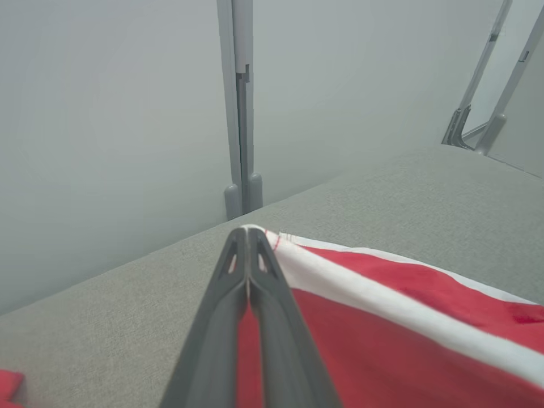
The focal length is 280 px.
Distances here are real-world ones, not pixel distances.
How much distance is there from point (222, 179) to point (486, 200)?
0.489m

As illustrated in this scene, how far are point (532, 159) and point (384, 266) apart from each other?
3.339 ft

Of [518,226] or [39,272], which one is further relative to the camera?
[39,272]

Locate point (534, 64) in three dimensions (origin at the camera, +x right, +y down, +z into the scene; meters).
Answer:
(0.807, -0.431, 0.879)

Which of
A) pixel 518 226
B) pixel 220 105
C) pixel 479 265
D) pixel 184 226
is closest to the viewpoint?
pixel 479 265

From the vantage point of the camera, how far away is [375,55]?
719 millimetres

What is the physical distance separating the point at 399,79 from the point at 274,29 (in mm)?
445

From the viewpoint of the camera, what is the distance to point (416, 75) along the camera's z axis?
848 millimetres

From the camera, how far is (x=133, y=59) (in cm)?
41.8

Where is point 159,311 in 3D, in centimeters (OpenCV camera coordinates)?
(-11.4, 10.9, 26.9)

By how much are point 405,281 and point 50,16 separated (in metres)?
0.529

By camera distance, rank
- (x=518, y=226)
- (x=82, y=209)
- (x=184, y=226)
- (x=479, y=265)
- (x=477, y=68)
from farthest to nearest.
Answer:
(x=477, y=68), (x=184, y=226), (x=82, y=209), (x=518, y=226), (x=479, y=265)

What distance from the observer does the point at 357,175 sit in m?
0.507

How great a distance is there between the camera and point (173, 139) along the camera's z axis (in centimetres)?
51.9

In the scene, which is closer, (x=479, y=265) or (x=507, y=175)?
(x=479, y=265)

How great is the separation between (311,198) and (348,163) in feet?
1.625

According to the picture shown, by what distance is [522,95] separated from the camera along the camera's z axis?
3.038ft

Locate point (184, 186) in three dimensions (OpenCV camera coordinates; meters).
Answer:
(-0.187, -0.038, 0.584)

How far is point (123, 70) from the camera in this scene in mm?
417

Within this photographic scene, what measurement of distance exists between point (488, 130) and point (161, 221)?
115.4cm

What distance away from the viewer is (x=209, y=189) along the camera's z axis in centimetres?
63.0

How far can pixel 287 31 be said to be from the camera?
560mm

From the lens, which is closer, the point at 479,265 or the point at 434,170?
the point at 479,265
